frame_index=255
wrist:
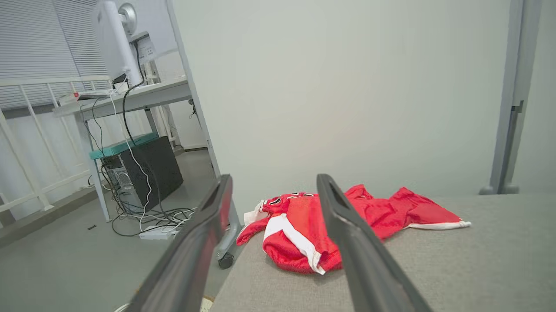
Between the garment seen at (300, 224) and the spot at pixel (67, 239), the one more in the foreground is the garment seen at (300, 224).
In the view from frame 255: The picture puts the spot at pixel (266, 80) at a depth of 722 mm.
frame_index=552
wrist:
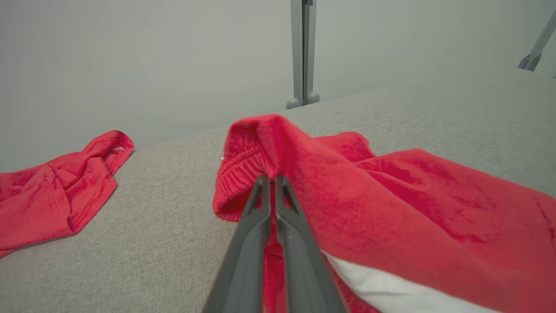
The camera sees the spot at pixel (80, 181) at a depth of 258 mm.
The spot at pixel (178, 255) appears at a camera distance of 173 mm.
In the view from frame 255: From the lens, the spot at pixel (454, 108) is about 597 mm away.
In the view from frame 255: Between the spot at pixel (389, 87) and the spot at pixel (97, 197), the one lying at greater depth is the spot at pixel (97, 197).
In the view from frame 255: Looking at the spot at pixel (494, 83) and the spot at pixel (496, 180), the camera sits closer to the spot at pixel (494, 83).
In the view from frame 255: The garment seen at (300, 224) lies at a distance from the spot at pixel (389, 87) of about 499 mm.
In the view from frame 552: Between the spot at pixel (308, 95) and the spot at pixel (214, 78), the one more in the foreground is the spot at pixel (214, 78).
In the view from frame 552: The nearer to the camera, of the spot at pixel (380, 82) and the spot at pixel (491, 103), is the spot at pixel (491, 103).
